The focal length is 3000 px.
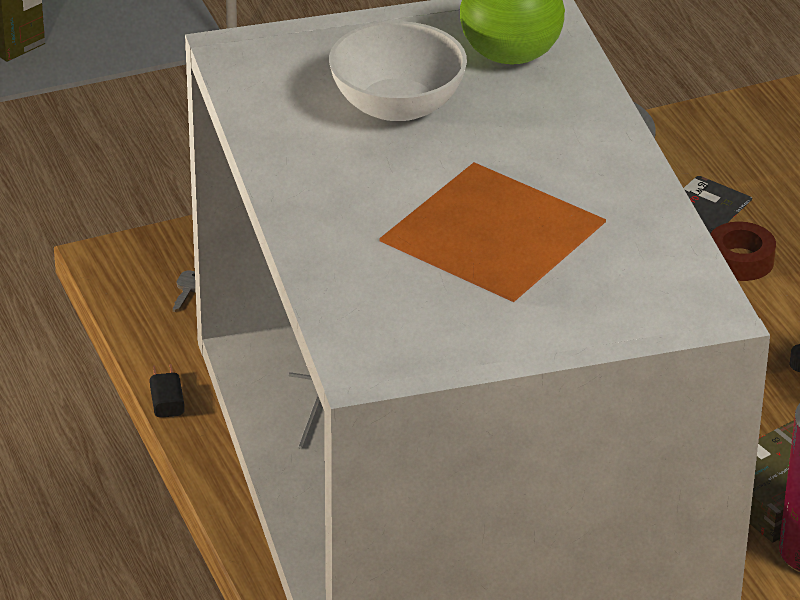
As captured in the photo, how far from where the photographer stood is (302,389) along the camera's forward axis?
2.27 metres

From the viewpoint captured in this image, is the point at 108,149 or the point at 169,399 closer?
the point at 169,399

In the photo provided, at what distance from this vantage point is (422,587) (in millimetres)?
1953

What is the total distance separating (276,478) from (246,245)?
19.1 cm

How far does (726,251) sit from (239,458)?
44.9cm

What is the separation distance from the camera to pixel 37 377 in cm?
345.3

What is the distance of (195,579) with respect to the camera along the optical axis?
10.478 feet

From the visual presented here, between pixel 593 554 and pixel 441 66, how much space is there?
36.8 centimetres

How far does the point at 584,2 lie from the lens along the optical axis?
408.8 cm

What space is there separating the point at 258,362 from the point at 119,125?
159.8 cm

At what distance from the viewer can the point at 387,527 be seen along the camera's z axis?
1.91 m

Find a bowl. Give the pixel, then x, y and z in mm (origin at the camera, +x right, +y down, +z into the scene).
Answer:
(397,69), at (-2, -162, 2115)

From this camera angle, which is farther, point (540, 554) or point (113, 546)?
point (113, 546)

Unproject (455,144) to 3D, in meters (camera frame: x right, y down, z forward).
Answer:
(0.038, -0.107, 2.058)

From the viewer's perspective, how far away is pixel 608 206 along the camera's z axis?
6.576 ft

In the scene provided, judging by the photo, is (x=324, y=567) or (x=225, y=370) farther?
(x=225, y=370)

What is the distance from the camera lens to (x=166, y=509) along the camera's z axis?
328.0cm

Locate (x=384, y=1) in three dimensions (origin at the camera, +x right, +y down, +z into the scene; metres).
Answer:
(-0.021, -0.406, 4.085)
